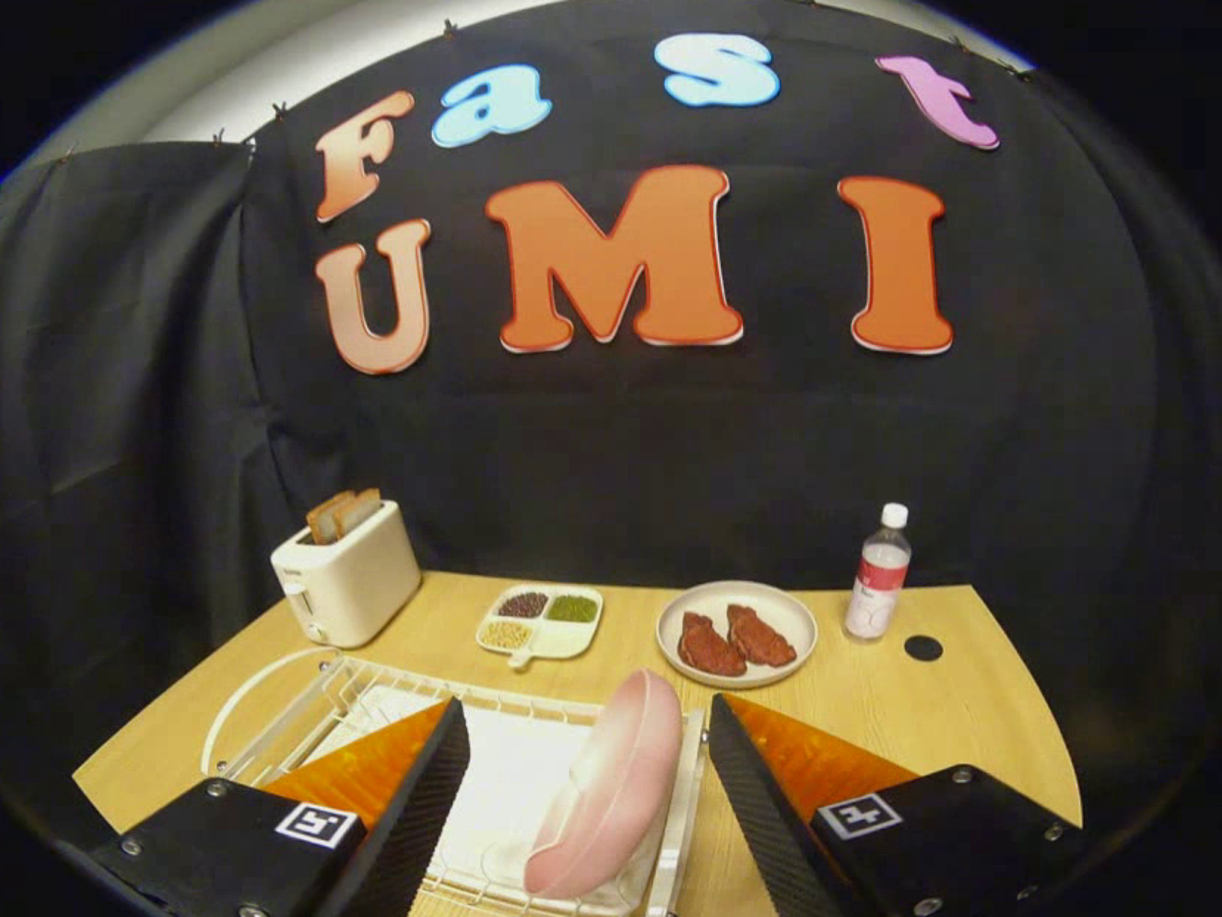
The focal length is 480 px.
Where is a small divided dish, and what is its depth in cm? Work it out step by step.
Location: (526, 637)
Opposite edges: (476, 627), (596, 627)
Size in pixels = 596 - 476 = 120 px
Actual size ≈ 15.4 cm
Depth = focal length × actual size / size in pixels = 480 × 15.4 / 120 = 61.6 cm
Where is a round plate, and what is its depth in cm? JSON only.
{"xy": [781, 611], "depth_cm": 56.1}
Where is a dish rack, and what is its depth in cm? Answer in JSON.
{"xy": [363, 696], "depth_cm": 46.6}
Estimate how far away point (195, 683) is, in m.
0.476
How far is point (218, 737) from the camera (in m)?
0.383
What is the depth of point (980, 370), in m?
0.454
